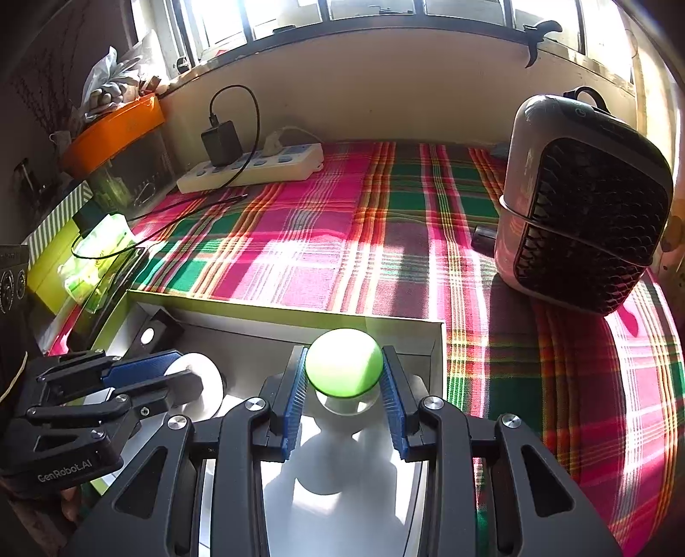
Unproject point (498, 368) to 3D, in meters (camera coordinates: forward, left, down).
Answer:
(0.127, -0.092, 0.047)

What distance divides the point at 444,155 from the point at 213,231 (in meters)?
0.320

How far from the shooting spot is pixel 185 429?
0.062 meters

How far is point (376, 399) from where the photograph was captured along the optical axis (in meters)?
0.124

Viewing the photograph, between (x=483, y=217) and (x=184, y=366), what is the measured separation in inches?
10.65

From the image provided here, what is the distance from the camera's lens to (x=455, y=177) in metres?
0.274

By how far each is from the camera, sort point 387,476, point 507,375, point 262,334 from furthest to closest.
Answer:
point 262,334 > point 507,375 > point 387,476

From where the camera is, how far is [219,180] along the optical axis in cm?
34.5

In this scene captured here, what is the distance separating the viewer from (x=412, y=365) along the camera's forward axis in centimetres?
13.6

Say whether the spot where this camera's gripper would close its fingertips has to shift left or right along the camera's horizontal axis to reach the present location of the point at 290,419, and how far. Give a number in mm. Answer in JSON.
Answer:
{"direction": "left", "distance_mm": 17}

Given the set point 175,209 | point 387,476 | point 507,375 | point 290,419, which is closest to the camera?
point 290,419

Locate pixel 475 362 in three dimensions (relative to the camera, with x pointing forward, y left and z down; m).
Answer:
(0.133, -0.078, 0.043)

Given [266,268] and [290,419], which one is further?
[266,268]

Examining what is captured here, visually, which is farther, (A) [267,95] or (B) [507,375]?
(A) [267,95]

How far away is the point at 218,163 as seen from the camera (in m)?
0.348

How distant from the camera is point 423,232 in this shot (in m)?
0.211

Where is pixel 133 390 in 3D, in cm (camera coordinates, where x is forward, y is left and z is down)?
(9.4, 10.4, 5.2)

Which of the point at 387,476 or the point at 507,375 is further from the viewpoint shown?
the point at 507,375

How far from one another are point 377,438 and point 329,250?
0.484 feet

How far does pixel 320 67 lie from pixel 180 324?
0.401 meters

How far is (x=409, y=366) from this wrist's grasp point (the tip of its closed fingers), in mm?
38

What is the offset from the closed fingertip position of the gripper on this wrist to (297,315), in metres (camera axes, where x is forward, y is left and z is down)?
(0.005, 0.023, -0.022)

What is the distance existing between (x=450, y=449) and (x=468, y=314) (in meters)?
0.114

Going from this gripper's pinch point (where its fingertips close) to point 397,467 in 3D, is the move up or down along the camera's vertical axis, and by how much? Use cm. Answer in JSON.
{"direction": "down", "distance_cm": 5.0}

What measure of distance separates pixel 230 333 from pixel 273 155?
27.0 cm

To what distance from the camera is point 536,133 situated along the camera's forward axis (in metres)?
0.085

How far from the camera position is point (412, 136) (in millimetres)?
361
